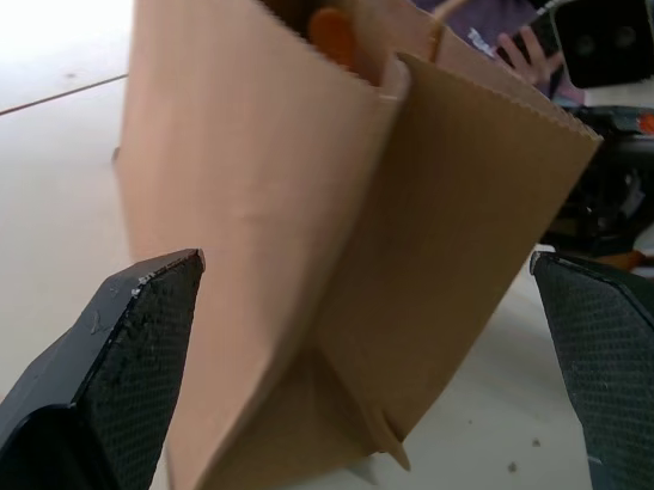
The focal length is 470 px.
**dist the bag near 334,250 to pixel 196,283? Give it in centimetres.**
2.9 centimetres

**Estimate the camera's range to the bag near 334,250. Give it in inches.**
3.7 inches

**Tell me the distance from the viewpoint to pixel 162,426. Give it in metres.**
0.077 metres

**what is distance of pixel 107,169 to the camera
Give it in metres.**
0.276 metres

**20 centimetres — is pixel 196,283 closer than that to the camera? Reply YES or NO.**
YES

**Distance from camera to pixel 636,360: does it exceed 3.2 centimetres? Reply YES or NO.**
YES

